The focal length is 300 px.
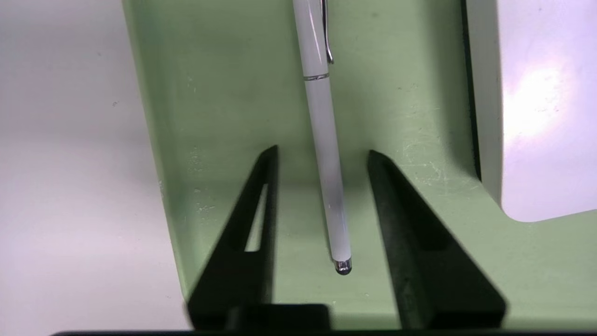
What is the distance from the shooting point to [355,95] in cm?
10.8

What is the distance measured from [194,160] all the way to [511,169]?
0.112 m

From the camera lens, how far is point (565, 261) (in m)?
0.134

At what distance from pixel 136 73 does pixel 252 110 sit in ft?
0.146

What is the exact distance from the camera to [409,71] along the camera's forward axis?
104 mm

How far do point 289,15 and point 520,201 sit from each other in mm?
95

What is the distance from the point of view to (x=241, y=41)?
10.2cm

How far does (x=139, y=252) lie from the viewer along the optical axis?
14.8 centimetres

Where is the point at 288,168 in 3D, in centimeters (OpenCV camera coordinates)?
(-0.4, -0.1, 12.2)

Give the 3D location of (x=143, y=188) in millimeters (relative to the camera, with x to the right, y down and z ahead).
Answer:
(-68, 8, 132)

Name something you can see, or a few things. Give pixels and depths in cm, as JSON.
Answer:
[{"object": "white pen", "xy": [322, 116], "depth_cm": 10.9}]

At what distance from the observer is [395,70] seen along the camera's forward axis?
104mm

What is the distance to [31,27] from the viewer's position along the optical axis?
0.106 meters

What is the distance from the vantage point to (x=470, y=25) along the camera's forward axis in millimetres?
94

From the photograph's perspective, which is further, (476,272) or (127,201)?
(127,201)

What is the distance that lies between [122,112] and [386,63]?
0.101 meters

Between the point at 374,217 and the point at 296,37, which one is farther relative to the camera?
the point at 374,217

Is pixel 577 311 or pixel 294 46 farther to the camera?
pixel 577 311
